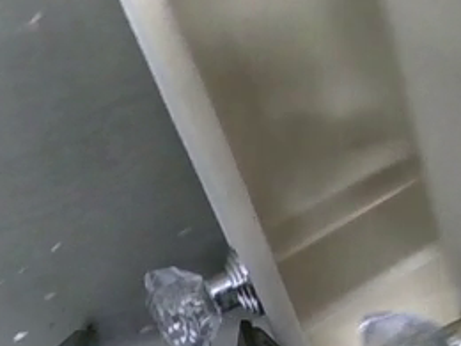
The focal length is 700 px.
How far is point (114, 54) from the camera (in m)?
0.12
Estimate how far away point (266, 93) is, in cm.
13.1
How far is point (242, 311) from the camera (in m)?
0.15
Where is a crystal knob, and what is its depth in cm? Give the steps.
Location: (187, 302)
Edge pixels: (156, 324), (248, 278)
Size in pixels = √((248 - 156)² + (324 - 278)²) = 103 px
Physical size ≈ 2.1 cm
Distance = focal length · physical size / size in pixels = 700 · 2.1 / 103 = 14.3 cm
